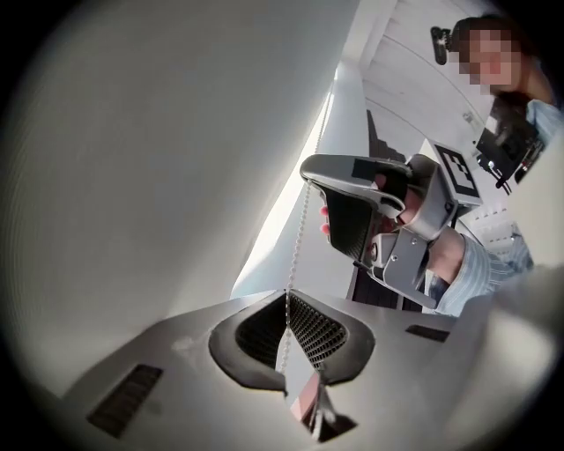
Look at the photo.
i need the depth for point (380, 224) 11.5 centimeters.
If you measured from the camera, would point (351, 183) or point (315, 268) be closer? Point (351, 183).
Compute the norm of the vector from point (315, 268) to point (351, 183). 14.4 centimeters.
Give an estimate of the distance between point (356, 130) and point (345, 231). 33.7 centimeters.
